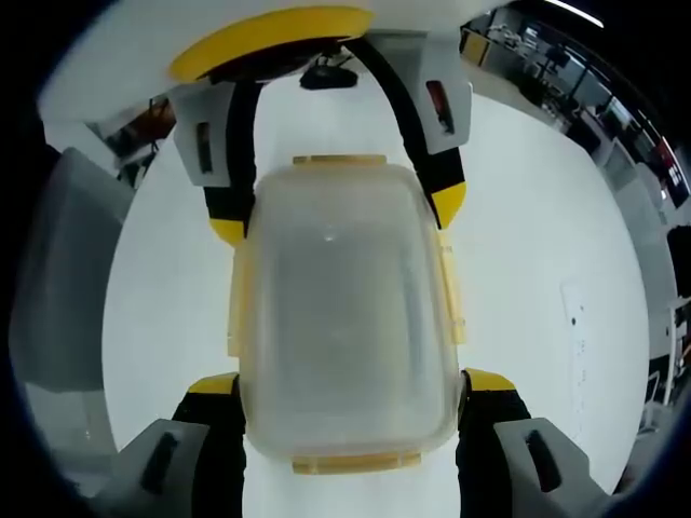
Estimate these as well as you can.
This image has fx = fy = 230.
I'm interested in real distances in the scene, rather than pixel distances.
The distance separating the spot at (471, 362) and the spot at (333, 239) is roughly 155 millimetres.
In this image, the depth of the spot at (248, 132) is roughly 78 millimetres.
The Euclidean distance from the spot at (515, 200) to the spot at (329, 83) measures 340 millimetres.
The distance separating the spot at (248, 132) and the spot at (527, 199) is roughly 340 millimetres.
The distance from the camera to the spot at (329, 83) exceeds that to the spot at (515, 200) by 58 millimetres.
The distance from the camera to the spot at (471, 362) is 166 millimetres.
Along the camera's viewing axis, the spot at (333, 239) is 151 millimetres out.
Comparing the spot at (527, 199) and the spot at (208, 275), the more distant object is the spot at (527, 199).
